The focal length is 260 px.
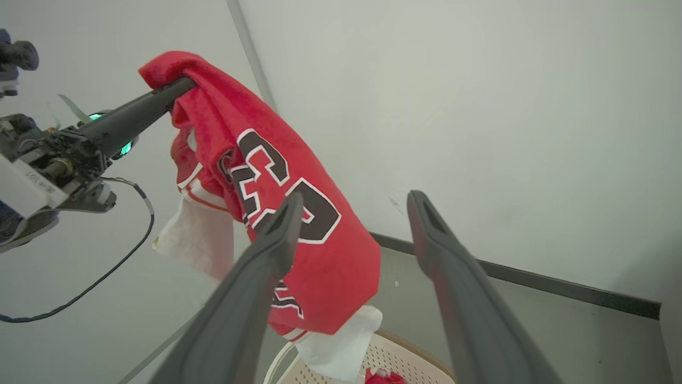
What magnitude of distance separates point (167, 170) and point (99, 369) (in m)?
0.434

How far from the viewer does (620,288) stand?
464 millimetres

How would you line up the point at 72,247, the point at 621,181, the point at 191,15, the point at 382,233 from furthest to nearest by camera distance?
the point at 382,233 → the point at 191,15 → the point at 72,247 → the point at 621,181

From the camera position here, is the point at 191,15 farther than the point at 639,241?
Yes

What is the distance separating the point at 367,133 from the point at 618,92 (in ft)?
1.396

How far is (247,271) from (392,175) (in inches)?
23.40

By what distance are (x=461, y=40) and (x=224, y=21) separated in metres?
0.546

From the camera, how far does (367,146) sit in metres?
0.644

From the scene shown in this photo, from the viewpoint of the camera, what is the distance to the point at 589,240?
458mm

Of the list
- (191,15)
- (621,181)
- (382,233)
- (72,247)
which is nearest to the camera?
(621,181)

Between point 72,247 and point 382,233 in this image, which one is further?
point 382,233

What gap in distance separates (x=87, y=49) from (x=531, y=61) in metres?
0.743

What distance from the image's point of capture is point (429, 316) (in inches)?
24.30

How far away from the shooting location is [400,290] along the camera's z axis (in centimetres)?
69.4

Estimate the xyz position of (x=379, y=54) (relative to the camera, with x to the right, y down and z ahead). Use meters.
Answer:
(0.073, -0.265, 0.515)

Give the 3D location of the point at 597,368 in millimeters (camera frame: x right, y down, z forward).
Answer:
(465, 327, 450)

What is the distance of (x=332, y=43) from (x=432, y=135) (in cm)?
28.8

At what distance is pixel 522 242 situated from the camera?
536mm

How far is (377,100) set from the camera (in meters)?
0.568

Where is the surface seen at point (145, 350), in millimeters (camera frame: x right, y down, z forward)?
(-441, 361, 570)

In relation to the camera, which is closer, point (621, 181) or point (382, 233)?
point (621, 181)

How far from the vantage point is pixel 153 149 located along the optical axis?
55.3 cm

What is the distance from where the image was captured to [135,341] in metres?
0.551
